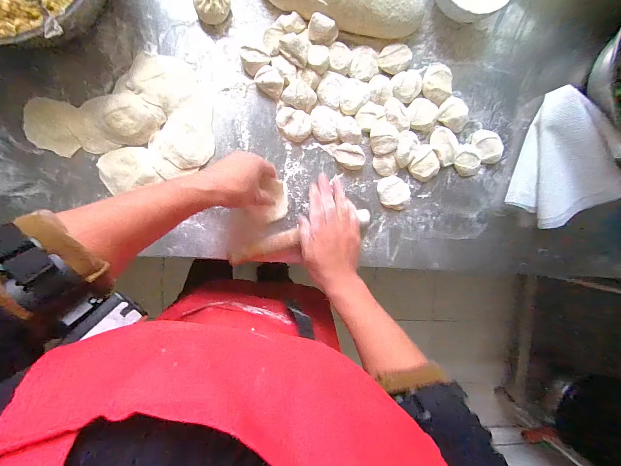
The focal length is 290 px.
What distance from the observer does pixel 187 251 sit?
0.43 metres

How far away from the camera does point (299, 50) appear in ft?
1.28

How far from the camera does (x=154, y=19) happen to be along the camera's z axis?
0.40 m

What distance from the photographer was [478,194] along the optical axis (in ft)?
1.55

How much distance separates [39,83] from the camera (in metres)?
0.38

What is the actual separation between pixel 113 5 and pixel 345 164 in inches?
14.90

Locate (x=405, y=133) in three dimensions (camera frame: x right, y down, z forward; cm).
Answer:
(14.4, -15.0, 43.5)

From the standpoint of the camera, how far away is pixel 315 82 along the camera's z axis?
1.359 ft

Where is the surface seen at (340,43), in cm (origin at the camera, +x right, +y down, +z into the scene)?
(4.3, -27.3, 41.7)

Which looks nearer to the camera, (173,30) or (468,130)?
(173,30)

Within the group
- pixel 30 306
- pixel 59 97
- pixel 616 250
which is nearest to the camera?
pixel 30 306

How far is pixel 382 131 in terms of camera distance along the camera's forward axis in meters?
0.43

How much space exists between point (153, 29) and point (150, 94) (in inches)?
3.68

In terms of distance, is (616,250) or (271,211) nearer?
(271,211)

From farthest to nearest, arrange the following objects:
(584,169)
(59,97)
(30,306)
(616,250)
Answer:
(616,250) > (584,169) > (59,97) > (30,306)

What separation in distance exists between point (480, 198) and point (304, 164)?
0.961ft

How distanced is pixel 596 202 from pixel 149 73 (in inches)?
27.72

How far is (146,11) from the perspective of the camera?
15.53 inches

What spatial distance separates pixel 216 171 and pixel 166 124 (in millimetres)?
152

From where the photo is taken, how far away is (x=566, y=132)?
0.43m

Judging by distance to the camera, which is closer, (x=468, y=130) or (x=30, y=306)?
(x=30, y=306)

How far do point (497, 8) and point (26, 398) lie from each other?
1.965 feet

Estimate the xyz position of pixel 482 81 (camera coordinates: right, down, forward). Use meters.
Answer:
(0.271, -0.240, 0.456)
